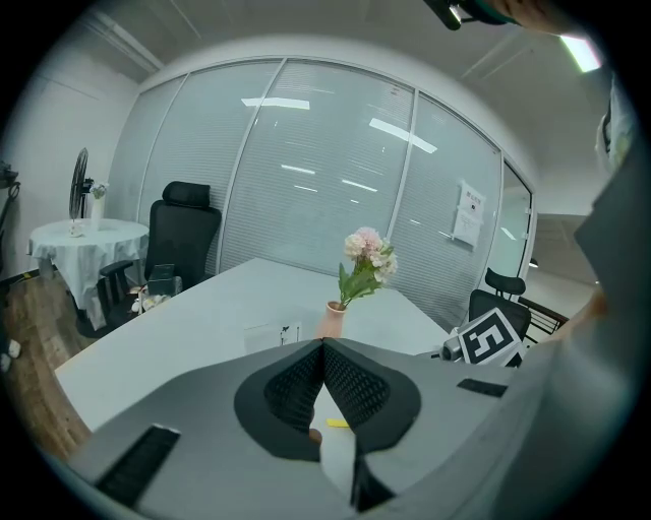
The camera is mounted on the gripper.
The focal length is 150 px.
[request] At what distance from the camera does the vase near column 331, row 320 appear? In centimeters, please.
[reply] 30.2 cm
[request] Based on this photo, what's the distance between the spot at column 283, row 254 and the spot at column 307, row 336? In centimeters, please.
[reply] 69.6 cm
